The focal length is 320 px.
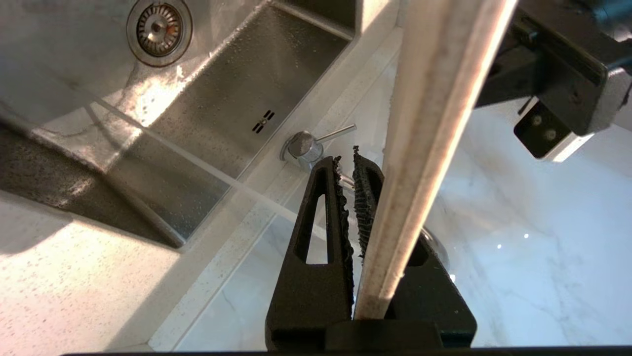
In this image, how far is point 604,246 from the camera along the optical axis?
53.6 cm

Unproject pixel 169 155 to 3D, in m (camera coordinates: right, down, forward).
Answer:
(-0.250, -0.042, 0.545)

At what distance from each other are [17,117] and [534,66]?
538 millimetres

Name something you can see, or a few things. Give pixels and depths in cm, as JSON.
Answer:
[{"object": "stainless steel sink", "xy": [207, 99], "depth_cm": 57.8}]

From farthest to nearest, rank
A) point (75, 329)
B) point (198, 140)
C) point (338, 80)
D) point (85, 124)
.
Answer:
point (338, 80)
point (198, 140)
point (85, 124)
point (75, 329)

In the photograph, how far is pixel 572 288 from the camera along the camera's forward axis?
1.697 ft

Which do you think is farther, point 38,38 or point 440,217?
point 440,217

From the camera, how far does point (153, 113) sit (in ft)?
1.82

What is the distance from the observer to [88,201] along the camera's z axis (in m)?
0.47

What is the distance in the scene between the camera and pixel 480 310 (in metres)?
0.52

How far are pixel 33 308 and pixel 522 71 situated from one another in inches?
17.48

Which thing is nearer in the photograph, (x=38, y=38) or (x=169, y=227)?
(x=38, y=38)

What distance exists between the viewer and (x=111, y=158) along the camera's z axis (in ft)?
1.74

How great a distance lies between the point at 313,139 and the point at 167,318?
39.0cm

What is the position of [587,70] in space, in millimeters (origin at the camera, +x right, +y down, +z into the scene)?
(145, -57, 166)

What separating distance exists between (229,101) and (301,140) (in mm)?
162

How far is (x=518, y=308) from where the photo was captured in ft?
1.69

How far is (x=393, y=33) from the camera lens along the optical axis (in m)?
0.73
